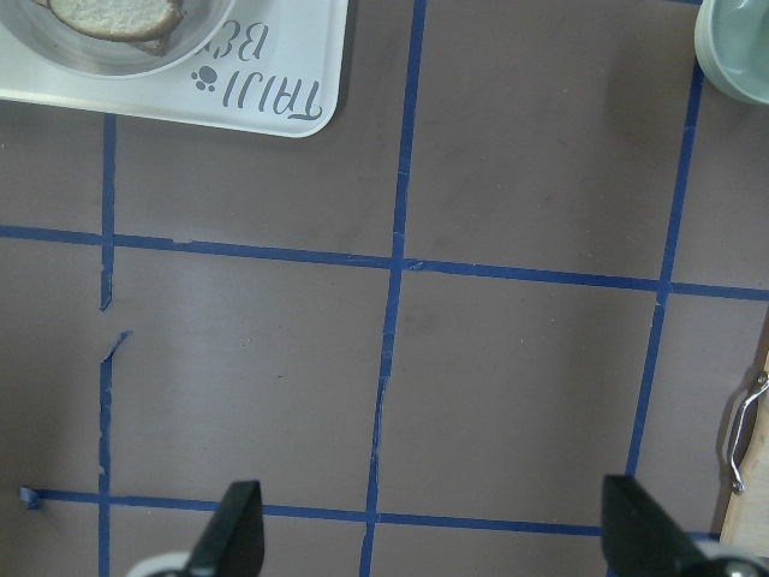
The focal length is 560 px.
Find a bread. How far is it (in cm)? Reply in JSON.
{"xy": [118, 21], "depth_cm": 40.8}
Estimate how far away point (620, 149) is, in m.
0.477
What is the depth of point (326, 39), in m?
0.453
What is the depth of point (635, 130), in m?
0.475
